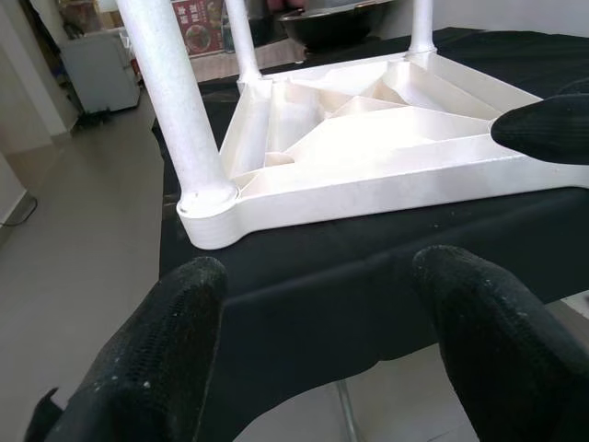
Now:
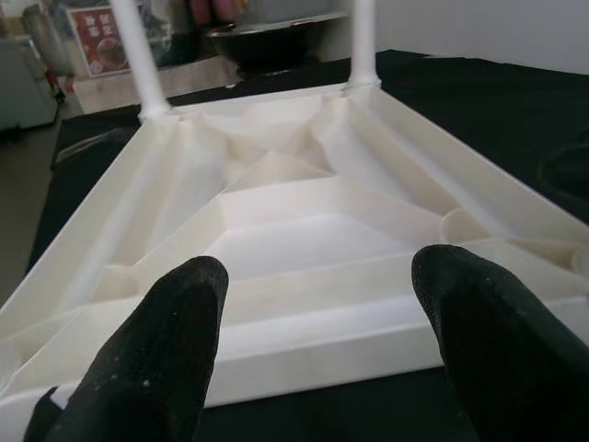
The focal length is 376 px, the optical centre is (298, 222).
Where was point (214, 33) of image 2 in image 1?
[286, 17]
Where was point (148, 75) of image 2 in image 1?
[247, 49]
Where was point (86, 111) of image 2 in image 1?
hidden
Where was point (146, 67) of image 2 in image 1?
[246, 43]
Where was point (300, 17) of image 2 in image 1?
[363, 1]
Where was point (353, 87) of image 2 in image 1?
[413, 54]
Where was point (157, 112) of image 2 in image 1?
[253, 78]
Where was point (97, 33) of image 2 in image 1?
[186, 21]
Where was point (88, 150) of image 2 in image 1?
hidden
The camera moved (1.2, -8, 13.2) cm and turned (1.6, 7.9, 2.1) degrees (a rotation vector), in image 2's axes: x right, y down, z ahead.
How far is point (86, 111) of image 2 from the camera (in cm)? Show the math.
Match in image 1: hidden, so can't triangulate
Depth by eye ≈ 109.7 cm
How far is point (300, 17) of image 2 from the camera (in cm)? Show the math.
Match in image 1: (363, 1)
Lens distortion: small
With the camera's turn undone = (363, 1) rotated by (-1.6, -7.9, -2.1) degrees = (302, 16)
Shift in x = 302 − 300 = 2 px, too small to triangulate
Depth by eye ≈ 99.2 cm
